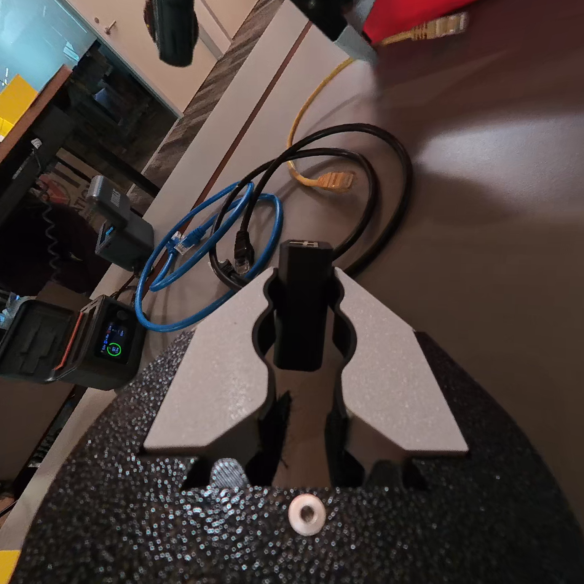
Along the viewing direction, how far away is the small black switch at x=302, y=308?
Maybe 121 mm.
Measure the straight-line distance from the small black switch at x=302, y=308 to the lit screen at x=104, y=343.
It's about 231 mm.
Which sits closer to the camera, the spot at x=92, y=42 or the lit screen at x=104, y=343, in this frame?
The closer one is the lit screen at x=104, y=343.
